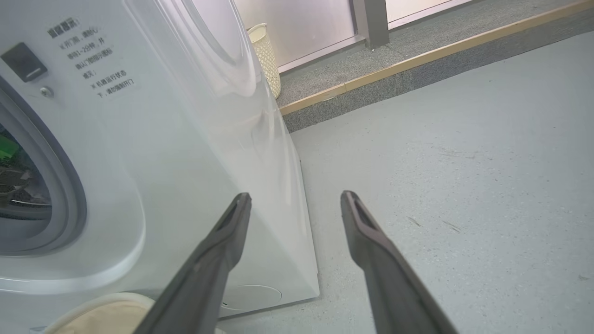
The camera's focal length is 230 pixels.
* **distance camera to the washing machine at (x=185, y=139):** 0.19m
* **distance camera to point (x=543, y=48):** 0.75m
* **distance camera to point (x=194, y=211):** 0.24m
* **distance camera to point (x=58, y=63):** 0.14m
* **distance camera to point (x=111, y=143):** 0.18m
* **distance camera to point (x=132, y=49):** 0.15m
